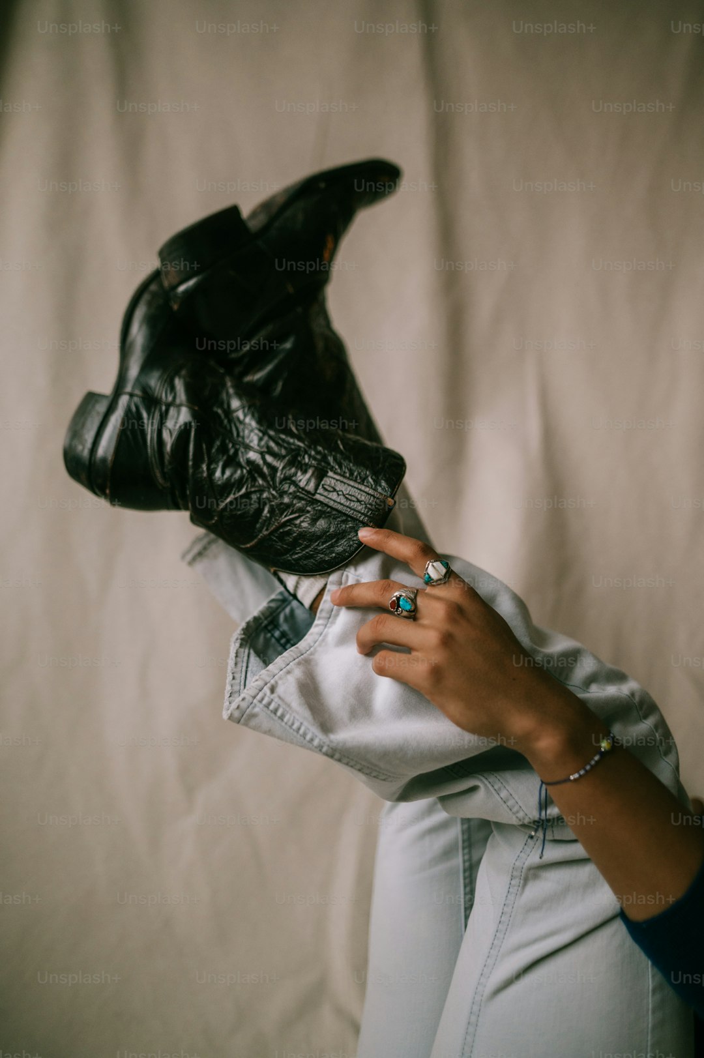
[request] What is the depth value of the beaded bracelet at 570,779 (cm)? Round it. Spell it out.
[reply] Forty-two centimetres
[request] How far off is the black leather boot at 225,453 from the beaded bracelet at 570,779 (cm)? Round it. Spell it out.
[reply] Twenty-eight centimetres
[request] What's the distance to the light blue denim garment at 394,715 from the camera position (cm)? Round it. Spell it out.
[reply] Forty-six centimetres
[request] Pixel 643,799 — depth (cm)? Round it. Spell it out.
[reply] Forty-two centimetres
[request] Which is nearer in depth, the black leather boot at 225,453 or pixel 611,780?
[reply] Pixel 611,780
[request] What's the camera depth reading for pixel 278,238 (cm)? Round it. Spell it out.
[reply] Fifty-eight centimetres
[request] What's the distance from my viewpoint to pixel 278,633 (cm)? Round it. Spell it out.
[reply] Fifty-two centimetres
